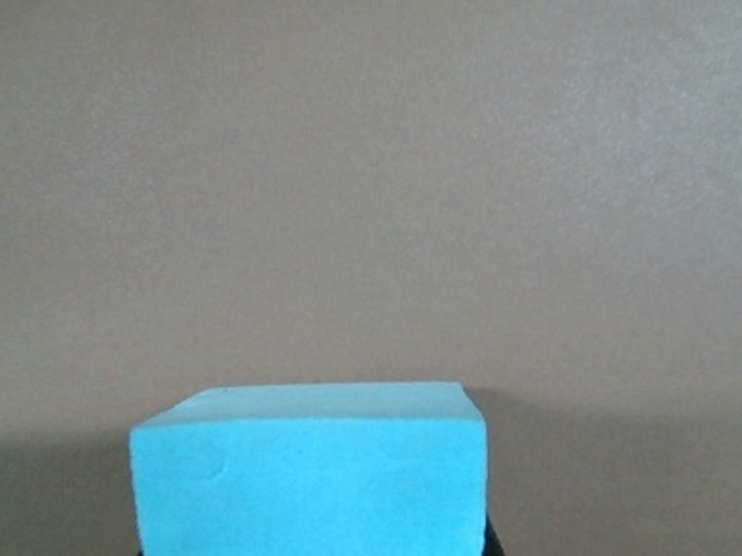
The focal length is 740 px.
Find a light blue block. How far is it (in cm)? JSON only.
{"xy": [310, 517], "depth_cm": 11.8}
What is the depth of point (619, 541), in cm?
19.5
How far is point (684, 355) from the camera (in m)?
0.195
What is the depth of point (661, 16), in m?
0.197
